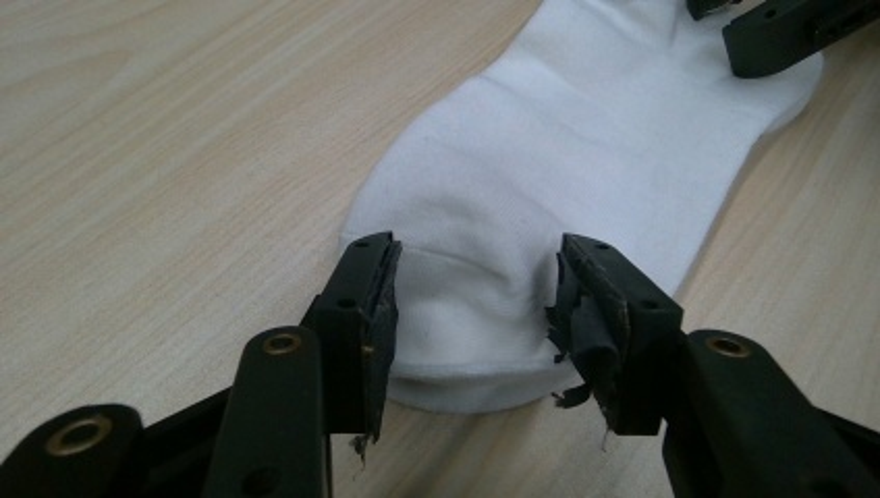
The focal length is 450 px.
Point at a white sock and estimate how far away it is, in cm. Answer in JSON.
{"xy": [588, 142], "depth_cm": 13.1}
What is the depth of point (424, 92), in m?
0.150
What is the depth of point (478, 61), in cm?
15.9
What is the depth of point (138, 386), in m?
0.102
